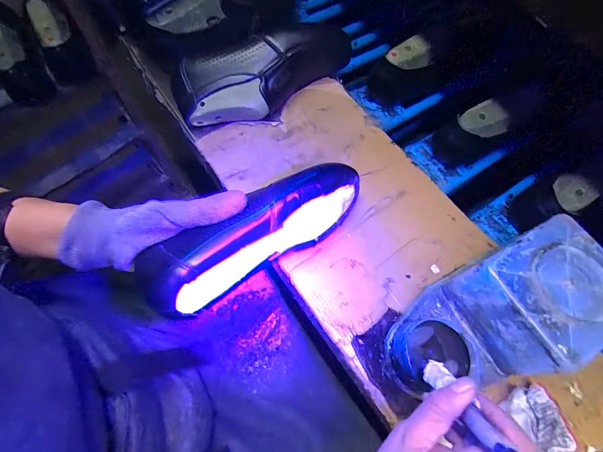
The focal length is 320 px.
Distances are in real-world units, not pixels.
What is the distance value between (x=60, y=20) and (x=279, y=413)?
724mm

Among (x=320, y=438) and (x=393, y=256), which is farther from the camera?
(x=320, y=438)

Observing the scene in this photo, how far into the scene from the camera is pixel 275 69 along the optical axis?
16.85 inches

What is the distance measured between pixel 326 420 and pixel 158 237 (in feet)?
1.171

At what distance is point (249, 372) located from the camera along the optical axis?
49.3 centimetres

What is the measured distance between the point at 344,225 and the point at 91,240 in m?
0.271

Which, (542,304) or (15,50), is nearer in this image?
(542,304)

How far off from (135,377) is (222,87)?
363 mm

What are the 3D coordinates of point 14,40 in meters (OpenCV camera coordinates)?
(-0.452, -0.292, 0.506)

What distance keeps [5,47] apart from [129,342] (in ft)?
1.624

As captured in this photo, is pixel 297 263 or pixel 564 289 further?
pixel 297 263

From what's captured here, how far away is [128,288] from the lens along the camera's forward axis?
0.419 meters

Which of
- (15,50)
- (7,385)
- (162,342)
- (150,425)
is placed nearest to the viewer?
(7,385)

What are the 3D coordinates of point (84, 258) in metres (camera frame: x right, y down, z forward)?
(-0.204, 0.031, 0.301)

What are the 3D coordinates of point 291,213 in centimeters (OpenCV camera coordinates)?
(-0.9, -1.2, 30.7)

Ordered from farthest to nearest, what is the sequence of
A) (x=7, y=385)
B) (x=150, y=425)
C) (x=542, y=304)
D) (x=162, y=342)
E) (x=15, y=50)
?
(x=15, y=50)
(x=162, y=342)
(x=150, y=425)
(x=542, y=304)
(x=7, y=385)

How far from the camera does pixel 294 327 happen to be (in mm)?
541

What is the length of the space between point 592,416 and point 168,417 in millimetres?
452

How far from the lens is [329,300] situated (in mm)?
367

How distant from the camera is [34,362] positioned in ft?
0.731

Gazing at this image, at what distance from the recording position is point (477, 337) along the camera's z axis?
0.314 m

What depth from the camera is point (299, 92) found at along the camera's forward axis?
1.612ft

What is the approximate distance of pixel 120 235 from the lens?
0.958ft
